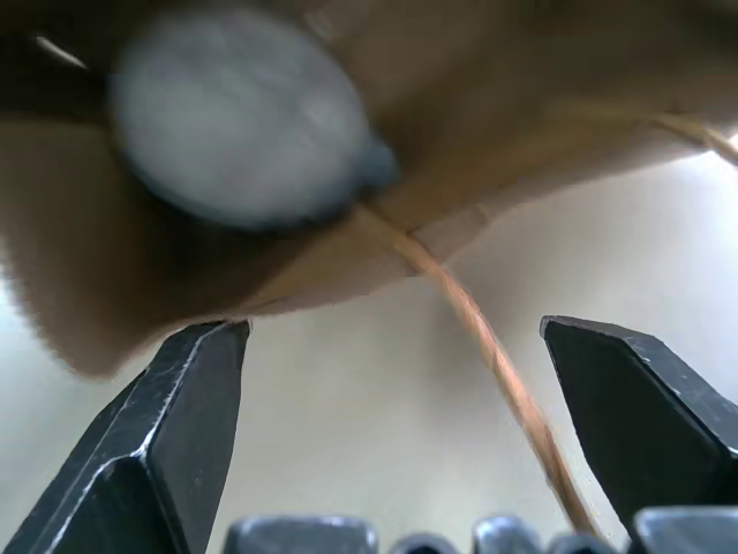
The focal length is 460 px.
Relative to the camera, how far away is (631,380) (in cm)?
7.2

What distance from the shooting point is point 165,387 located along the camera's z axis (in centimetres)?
6.4

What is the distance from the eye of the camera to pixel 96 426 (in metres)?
0.06

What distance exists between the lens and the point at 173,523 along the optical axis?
60 mm

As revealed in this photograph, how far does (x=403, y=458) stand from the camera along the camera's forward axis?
131 mm

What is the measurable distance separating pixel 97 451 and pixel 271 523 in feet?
0.08

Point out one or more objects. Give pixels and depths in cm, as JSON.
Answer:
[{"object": "grey-blue fuzzy plush toy", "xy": [236, 114], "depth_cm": 11.4}]

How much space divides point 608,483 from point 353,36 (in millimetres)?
123

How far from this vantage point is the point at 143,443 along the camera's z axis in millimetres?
56

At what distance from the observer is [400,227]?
0.12 m

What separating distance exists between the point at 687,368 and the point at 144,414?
79mm

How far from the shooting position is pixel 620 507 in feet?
0.25

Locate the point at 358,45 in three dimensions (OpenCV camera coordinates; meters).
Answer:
(-0.001, -0.066, 0.128)

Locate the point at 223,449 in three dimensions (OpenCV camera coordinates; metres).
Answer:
(-0.024, 0.030, 0.079)
